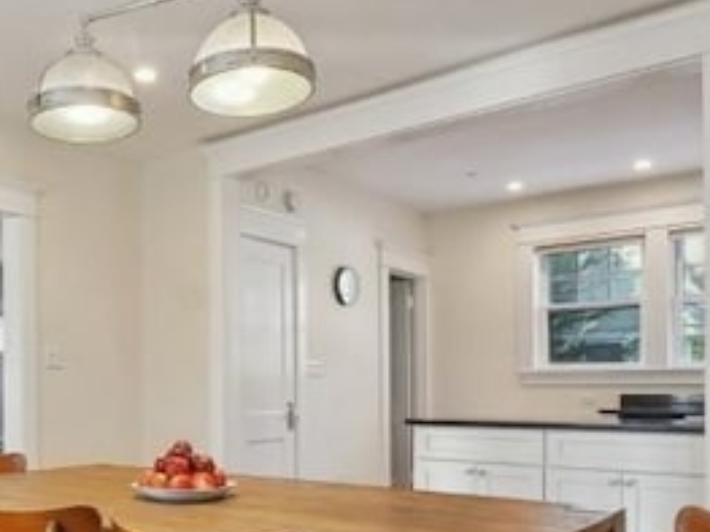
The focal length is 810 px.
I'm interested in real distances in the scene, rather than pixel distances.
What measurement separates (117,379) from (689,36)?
3239 mm

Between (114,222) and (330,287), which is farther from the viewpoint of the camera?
(330,287)

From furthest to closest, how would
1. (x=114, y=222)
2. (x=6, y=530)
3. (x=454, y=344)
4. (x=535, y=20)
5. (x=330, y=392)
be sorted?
(x=454, y=344)
(x=330, y=392)
(x=114, y=222)
(x=535, y=20)
(x=6, y=530)

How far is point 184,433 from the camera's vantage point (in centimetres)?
472

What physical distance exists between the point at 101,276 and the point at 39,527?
3394 millimetres

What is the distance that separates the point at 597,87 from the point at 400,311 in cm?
369

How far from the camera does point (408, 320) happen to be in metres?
7.26

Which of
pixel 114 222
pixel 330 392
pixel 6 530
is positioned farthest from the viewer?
pixel 330 392

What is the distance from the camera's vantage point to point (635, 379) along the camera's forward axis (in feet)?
21.5

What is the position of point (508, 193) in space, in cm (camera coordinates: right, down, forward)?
(110, -51, 686)

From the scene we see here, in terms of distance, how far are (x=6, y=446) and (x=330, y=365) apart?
2.48 meters

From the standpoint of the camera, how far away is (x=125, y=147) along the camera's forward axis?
15.8ft

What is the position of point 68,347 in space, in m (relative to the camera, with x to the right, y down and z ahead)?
(-1.65, 0.45, 4.45)

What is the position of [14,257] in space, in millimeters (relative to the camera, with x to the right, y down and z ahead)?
(-1881, -65, 4255)

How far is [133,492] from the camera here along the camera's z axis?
84.9 inches

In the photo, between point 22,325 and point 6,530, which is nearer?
point 6,530

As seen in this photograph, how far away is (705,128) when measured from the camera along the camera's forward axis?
3607 mm

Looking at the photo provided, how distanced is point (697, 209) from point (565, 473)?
10.8ft

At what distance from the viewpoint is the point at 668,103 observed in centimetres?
498

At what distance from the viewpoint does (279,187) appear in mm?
5485

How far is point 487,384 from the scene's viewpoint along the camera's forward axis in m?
7.01

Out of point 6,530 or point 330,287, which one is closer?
point 6,530

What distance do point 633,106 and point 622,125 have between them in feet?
1.10
